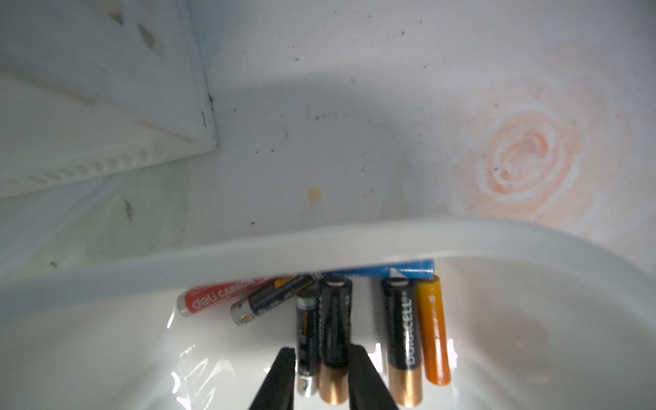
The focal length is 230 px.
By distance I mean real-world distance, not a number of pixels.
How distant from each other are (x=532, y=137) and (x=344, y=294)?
0.09m

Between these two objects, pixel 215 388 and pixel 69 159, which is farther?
pixel 215 388

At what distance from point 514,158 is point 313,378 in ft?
0.38

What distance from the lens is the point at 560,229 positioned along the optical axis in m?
0.09

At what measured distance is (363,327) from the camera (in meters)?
0.10

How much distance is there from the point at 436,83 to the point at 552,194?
0.06 meters

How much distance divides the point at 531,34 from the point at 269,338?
0.15m

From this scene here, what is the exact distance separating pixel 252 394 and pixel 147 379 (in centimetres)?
4.4

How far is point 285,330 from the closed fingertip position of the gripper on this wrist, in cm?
1.7

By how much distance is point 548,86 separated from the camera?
87 millimetres

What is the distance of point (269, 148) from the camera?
94 mm

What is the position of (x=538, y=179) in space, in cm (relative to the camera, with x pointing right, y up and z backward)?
(8.6, 1.4, -9.1)

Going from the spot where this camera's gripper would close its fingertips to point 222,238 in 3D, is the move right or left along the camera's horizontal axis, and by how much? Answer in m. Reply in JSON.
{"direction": "left", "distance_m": 0.042}

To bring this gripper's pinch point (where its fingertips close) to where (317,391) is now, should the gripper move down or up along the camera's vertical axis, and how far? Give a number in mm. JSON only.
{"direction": "down", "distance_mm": 20}

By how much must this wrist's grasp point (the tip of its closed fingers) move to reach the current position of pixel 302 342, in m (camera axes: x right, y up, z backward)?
(-0.008, 0.002, 0.000)

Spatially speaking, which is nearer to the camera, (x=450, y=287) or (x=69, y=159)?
(x=69, y=159)

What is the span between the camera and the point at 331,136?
0.303 feet

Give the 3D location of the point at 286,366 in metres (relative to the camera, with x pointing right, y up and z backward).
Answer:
(-0.012, -0.048, -0.078)

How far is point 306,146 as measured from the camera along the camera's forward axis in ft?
0.30

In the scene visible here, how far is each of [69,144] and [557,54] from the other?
0.548ft

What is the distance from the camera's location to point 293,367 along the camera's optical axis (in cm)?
8.3

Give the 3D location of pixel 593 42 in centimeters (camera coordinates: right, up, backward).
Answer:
(10.0, 6.0, -8.5)

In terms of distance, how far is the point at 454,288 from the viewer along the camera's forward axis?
0.317ft

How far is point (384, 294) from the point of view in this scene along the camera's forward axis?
0.307 ft
